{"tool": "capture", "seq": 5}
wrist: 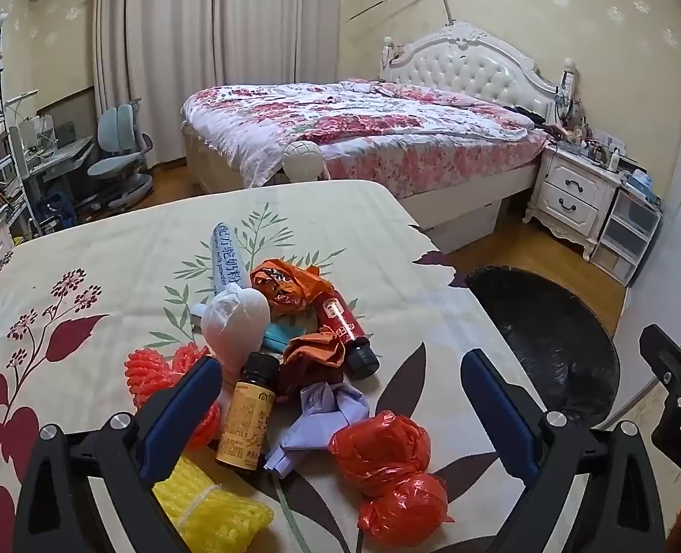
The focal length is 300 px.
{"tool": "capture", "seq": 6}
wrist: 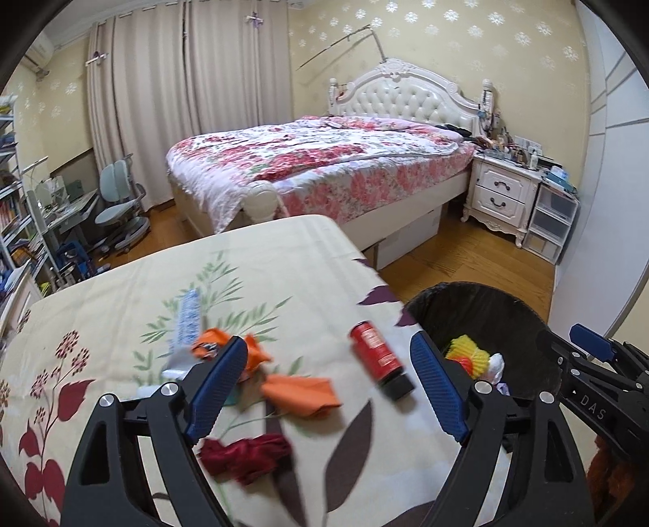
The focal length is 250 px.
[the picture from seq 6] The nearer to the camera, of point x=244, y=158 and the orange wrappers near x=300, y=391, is the orange wrappers near x=300, y=391.
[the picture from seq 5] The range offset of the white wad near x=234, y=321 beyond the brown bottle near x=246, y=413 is 1.1 inches.
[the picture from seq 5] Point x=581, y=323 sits 13.5 inches from the camera.
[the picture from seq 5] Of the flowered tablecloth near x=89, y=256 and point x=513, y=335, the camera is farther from point x=513, y=335.
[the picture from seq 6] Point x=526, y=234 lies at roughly 53.7 inches from the camera.
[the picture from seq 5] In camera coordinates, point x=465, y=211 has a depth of 48.9 inches.
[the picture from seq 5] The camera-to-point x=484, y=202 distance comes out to 51.8 inches.
